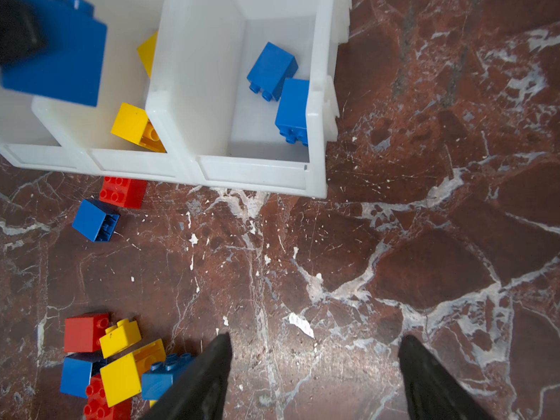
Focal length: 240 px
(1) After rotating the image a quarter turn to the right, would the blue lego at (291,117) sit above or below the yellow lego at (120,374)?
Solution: Below.
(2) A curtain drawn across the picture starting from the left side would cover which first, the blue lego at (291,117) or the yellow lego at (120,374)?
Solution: The yellow lego.
